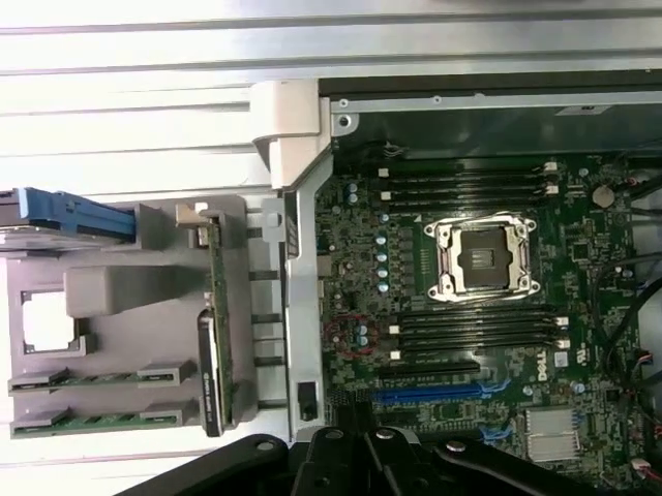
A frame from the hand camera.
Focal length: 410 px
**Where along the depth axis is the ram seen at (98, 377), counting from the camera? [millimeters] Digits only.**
355

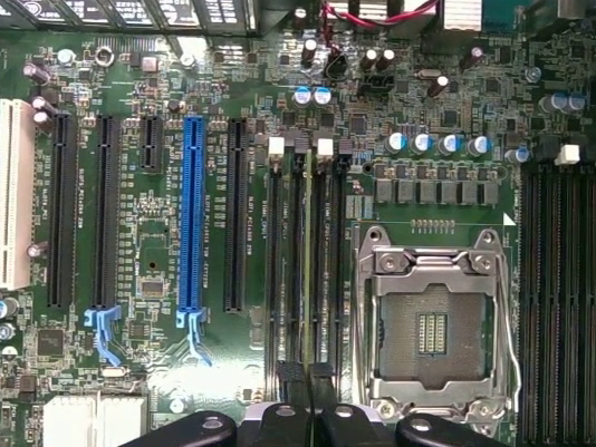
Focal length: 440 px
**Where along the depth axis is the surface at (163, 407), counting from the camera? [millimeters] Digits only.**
209

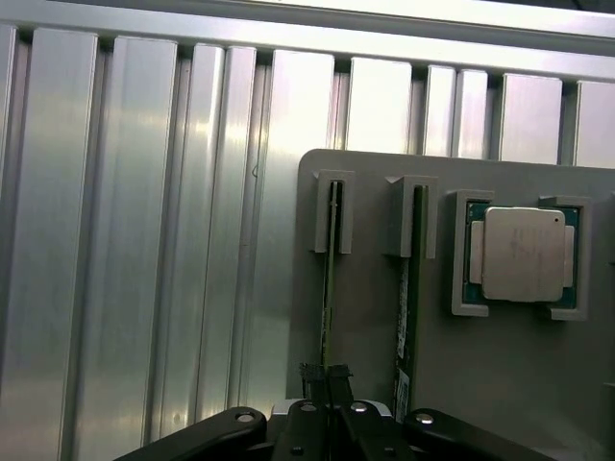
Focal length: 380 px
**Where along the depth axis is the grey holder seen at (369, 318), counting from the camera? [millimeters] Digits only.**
182

